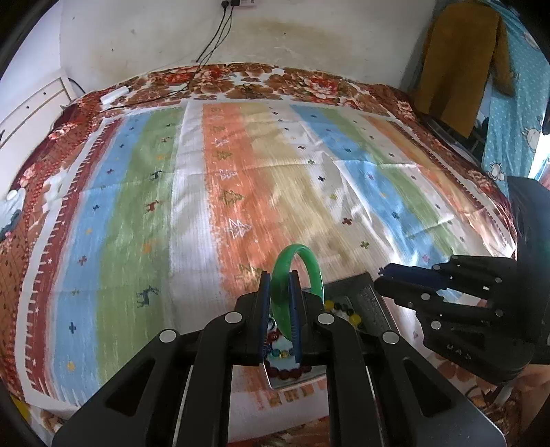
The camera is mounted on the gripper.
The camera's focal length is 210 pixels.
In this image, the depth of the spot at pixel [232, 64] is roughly 79.0 centimeters.
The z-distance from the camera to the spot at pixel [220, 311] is 23.5 centimeters.
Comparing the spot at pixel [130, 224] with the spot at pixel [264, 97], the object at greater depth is the spot at pixel [264, 97].
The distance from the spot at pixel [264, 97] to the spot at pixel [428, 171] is 67.6 centimeters.
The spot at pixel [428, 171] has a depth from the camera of 58.7 centimeters.
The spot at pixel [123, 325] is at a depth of 18.9 centimeters.
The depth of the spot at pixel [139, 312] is 20.7 centimeters.
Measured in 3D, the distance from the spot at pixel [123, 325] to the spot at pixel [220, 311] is 13.3 centimeters.
